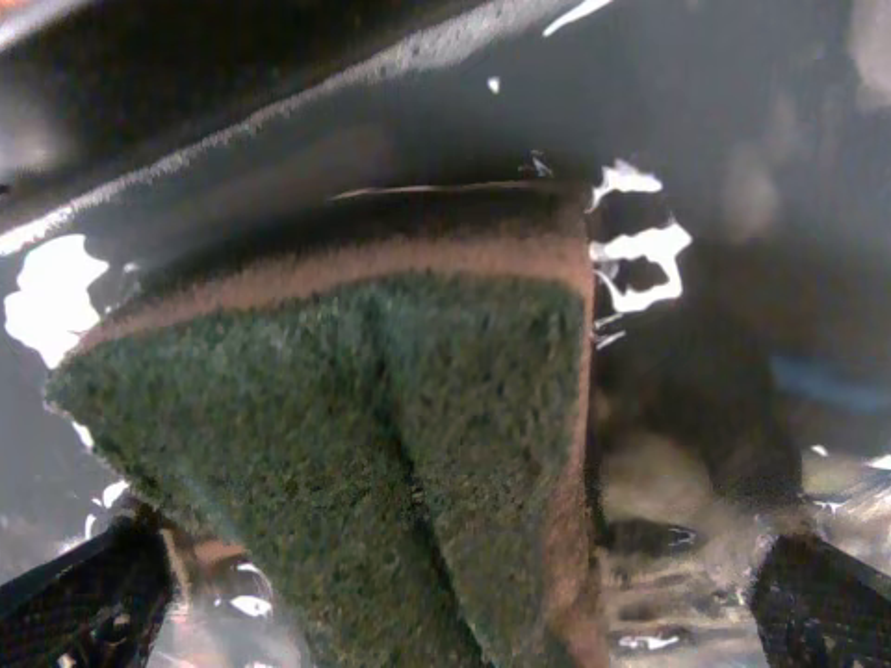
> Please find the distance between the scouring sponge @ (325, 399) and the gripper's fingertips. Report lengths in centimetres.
around 4.4 centimetres
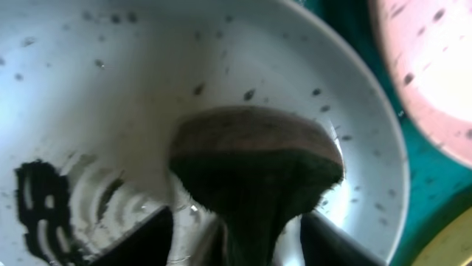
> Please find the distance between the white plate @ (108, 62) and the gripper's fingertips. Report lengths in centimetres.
around 7.2 centimetres
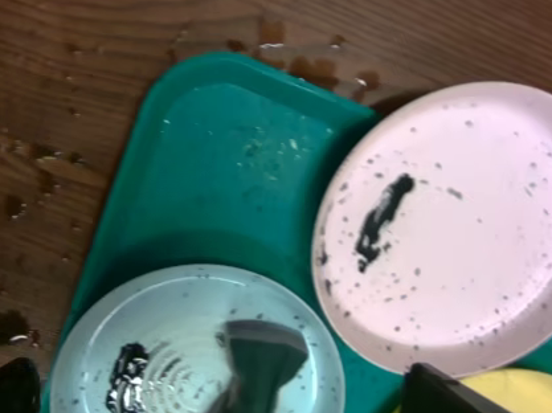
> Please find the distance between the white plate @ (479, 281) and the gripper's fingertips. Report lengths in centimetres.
around 25.7 centimetres
